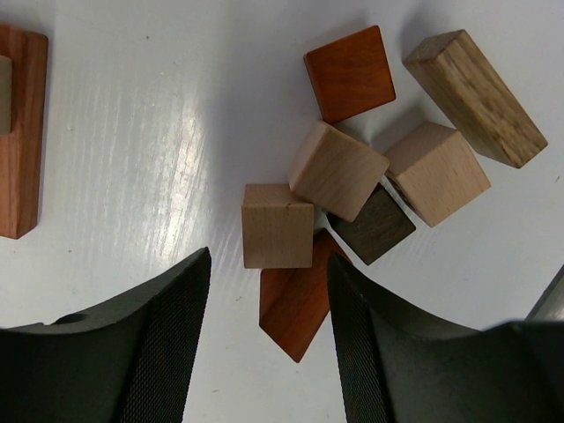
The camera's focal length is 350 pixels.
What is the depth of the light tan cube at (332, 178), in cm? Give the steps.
True span ≈ 2.9 cm
Endpoints: (318, 205), (354, 139)
Span in pixels = √((354 - 318)² + (205 - 139)²) = 75 px
Depth = focal length × true span / span in pixels = 350 × 2.9 / 75 = 13.5 cm
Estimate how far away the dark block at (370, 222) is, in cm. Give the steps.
True span ≈ 2.9 cm
Endpoints: (346, 242), (396, 203)
Span in pixels = √((396 - 346)² + (242 - 203)²) = 63 px
Depth = focal length × true span / span in pixels = 350 × 2.9 / 63 = 16.1 cm
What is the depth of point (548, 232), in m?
0.18
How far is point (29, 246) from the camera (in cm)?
17.3
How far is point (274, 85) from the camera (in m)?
0.15
